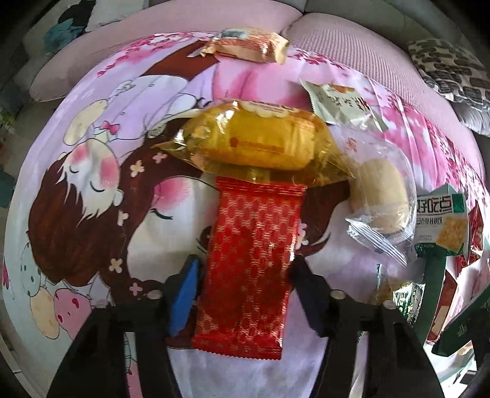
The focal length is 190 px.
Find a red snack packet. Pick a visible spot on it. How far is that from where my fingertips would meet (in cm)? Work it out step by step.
Where the fingertips would meet: at (243, 259), depth: about 13.1 cm
Red snack packet: at (242, 304), depth: about 9.5 cm
Forward = object depth - fingertip depth = 9.5 - 13.1 = -3.6 cm
Right of the fingertips: about -0.1 cm
Down from the fingertips: about 1.7 cm
Straight-line distance = sqrt(forward^2 + right^2 + down^2) = sqrt((-3.6)^2 + (-0.1)^2 + 1.7^2) = 4.0 cm
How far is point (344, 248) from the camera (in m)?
0.111
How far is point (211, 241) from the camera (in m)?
0.107
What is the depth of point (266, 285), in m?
0.097
